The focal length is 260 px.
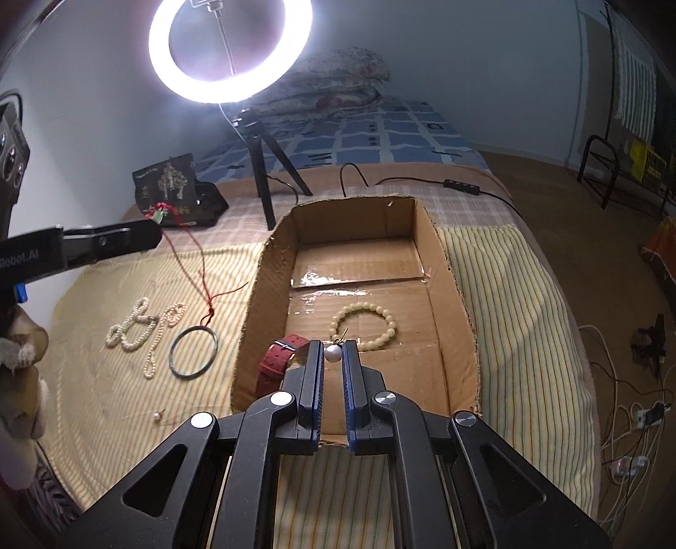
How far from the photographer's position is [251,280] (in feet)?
1.077

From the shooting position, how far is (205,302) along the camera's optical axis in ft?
1.047

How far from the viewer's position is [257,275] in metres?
0.244

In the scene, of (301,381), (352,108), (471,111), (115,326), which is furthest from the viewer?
(471,111)

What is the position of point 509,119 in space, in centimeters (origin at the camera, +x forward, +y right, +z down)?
(113.5, 113.4, -103.3)

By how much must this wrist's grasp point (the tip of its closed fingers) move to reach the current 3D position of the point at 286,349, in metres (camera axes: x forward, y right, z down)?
(0.057, -0.035, 0.014)

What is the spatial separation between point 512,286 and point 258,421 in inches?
11.86

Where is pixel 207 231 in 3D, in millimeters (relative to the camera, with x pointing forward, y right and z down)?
(441, -235, -91)

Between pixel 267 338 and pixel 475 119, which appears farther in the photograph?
pixel 475 119

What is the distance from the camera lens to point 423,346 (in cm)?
22.9

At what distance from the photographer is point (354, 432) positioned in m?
0.069

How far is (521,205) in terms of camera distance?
2.994ft

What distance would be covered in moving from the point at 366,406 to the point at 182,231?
1.691 feet

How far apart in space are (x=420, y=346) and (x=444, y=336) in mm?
25

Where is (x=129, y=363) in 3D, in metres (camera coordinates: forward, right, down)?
(0.264, -0.281, 0.115)

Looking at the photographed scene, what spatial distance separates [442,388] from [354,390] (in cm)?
15.2

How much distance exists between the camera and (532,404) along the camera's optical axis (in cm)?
16.8

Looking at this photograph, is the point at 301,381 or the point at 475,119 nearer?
the point at 301,381

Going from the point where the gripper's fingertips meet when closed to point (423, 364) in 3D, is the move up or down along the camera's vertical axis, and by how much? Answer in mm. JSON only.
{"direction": "down", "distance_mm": 39}

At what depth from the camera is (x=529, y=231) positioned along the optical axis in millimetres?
345

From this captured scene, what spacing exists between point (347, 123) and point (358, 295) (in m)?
0.854

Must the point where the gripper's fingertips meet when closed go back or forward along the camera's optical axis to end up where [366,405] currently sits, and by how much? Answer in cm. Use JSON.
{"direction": "back", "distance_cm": 5.2}

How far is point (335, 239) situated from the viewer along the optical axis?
34.6cm

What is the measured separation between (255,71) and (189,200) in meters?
0.261

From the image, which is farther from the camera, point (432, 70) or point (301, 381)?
point (432, 70)

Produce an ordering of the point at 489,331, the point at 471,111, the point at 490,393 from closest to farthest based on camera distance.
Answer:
the point at 490,393 < the point at 489,331 < the point at 471,111

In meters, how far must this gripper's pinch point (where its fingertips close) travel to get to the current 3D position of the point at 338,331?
0.129
